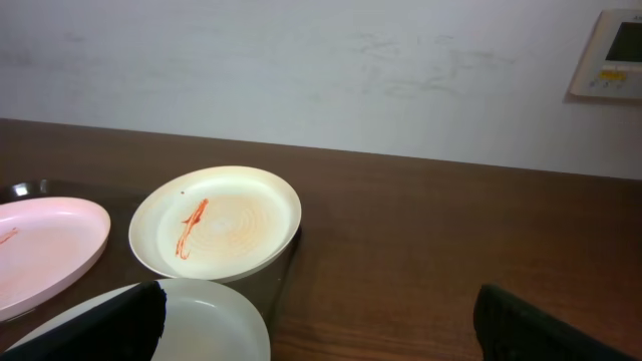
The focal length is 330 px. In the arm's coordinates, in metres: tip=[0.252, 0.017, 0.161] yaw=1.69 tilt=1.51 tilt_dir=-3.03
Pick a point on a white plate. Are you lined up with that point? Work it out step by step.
White plate: pixel (215, 225)
Going straight down, the gripper lands: below the picture
Gap right in the picture ~ -0.117 m
Gap up in the picture ~ 0.249 m
Picture right, in the arm's axes = (cos(yaw), sin(yaw)) = (cos(1.69), sin(1.69)) = (-0.119, 0.993)
Picture up, in the arm's axes = (-sin(yaw), cos(yaw)) = (-0.993, -0.119)
Move = gap right * picture right + gap up * picture up = -0.117 * (-0.119, 0.993) + 0.249 * (-0.993, -0.119) = (-0.233, -0.146) m
New position = tip + move = (0.252, 0.017) + (-0.233, -0.146) = (0.019, -0.129) m
Length of the move = sqrt((-0.233)**2 + (-0.146)**2) = 0.275 m
Lined up (within 0.02 m)? 0.275 >= 0.02, so no
